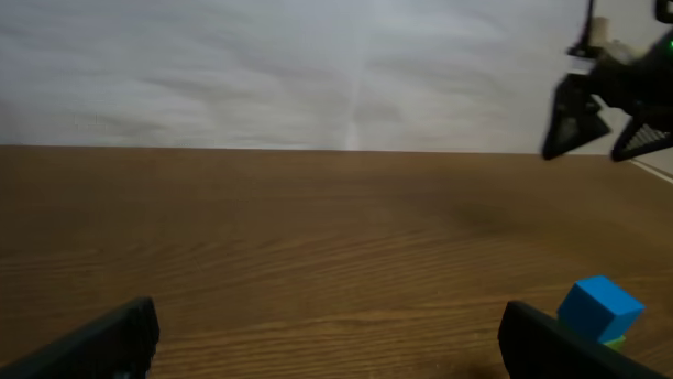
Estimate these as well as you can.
From the camera's point of view, how much farther is the pale wall at column 309, row 57 than point column 142, row 358?
Answer: approx. 49.6 centimeters
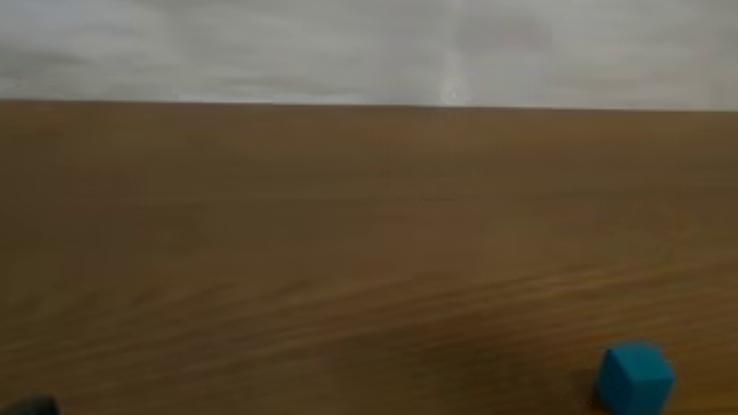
From the camera's point of view, how much farther is point column 199, row 70 than the small blue cube at column 636, row 378?
Answer: approx. 27.1 centimeters
